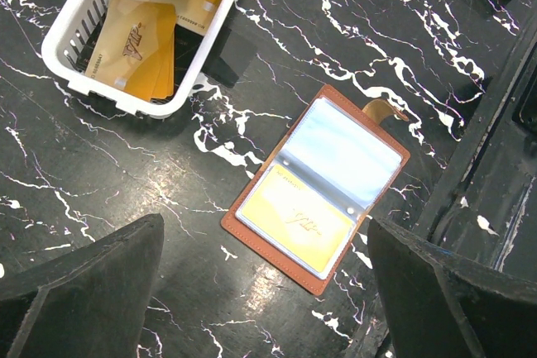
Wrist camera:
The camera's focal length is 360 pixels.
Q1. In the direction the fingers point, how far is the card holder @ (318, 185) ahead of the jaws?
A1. 4.6in

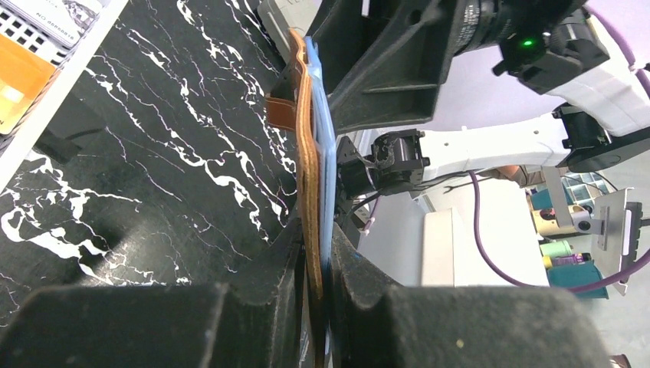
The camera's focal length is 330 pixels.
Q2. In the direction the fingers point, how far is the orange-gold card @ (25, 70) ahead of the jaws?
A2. 4.9in

